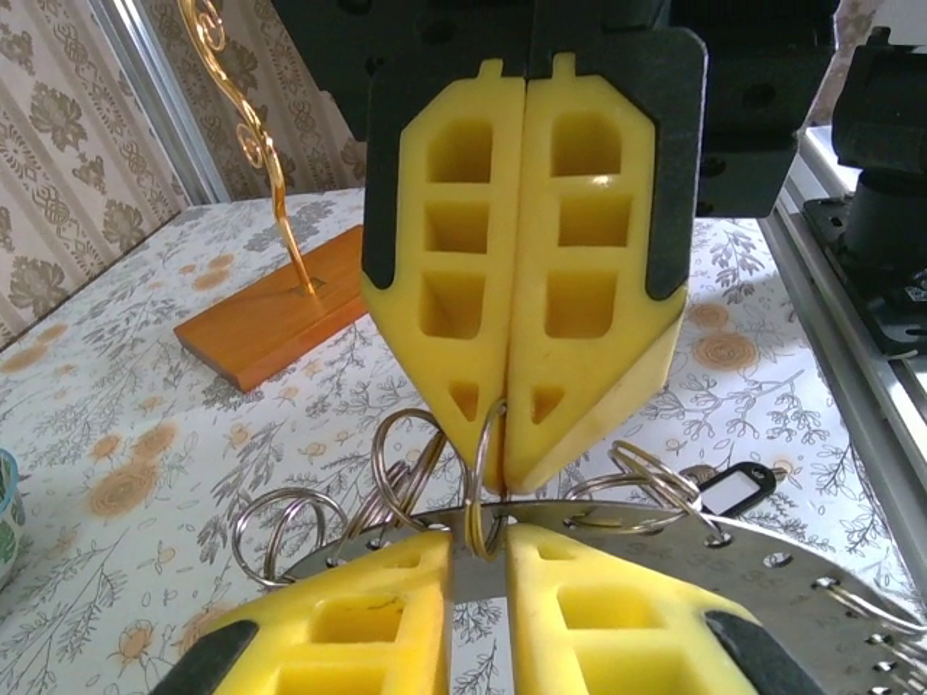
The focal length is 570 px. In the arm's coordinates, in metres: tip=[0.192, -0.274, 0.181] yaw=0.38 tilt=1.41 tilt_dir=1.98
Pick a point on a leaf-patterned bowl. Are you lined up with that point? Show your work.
Leaf-patterned bowl: pixel (10, 503)
Where the gripper would land, going straight down: (479, 554)
Gap right in the image: about -0.273 m
Gap up in the image: about 0.140 m
Image right, in the arm's axes = (cos(yaw), sin(yaw)) = (cos(0.38), sin(0.38)) = (0.929, 0.371)
Image up, in the arm's axes = (-sin(yaw), cos(yaw)) = (-0.371, 0.929)
Move = gap right * image right + gap up * image up = -0.273 * (0.929, 0.371) + 0.140 * (-0.371, 0.929) = (-0.306, 0.029) m
Goal = tip + move = (0.192, -0.274) + (-0.306, 0.029) = (-0.114, -0.245) m
Length of the move = sqrt((-0.306)^2 + 0.029^2) = 0.307 m
Lined up (within 0.02 m)? 0.307 >= 0.02, so no
